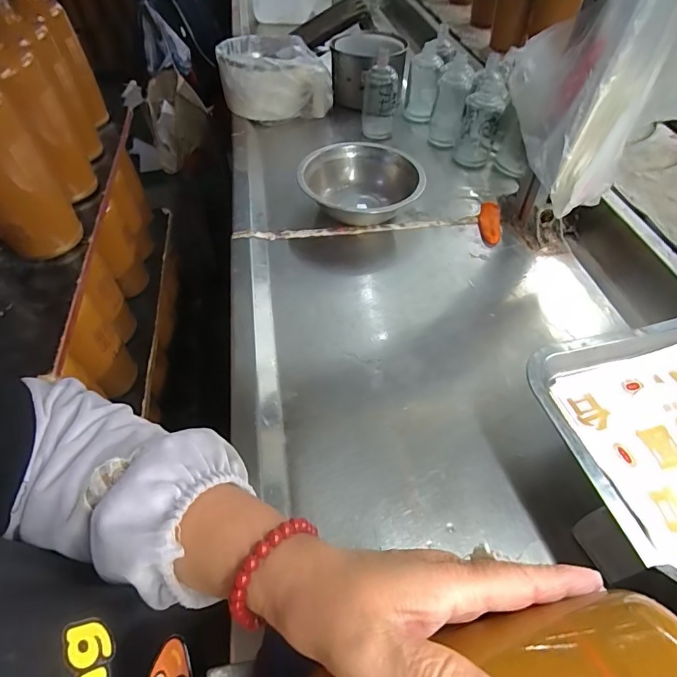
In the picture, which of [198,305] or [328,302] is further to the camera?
[198,305]

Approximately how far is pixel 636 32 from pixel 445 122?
424 mm

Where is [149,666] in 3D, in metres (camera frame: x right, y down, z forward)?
(-0.104, 0.181, 0.238)

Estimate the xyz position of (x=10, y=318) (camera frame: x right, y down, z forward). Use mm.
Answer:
(-333, -20, 438)

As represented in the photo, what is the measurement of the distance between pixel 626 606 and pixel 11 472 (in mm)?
318

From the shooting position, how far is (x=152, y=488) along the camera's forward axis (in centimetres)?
23.1

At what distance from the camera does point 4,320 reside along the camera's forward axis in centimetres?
43.5

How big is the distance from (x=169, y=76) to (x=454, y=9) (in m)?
0.79

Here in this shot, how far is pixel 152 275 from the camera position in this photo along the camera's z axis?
0.77 metres

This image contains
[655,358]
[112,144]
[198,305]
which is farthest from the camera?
[198,305]

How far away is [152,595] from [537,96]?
1.682 feet

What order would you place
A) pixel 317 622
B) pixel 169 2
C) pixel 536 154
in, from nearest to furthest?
pixel 317 622, pixel 536 154, pixel 169 2

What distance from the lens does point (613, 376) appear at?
346mm

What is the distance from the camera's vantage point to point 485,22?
3.386 ft

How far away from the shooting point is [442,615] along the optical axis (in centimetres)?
18.0

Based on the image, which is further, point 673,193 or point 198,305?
point 198,305

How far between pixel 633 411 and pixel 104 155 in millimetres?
725

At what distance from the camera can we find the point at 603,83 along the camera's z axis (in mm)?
355

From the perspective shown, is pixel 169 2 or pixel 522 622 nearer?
pixel 522 622

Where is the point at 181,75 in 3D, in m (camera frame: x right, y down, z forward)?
(-0.392, -0.656, 1.077)

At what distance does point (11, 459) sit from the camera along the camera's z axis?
246 mm

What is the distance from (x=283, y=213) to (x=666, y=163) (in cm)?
56.5

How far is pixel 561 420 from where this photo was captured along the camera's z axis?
0.31 m
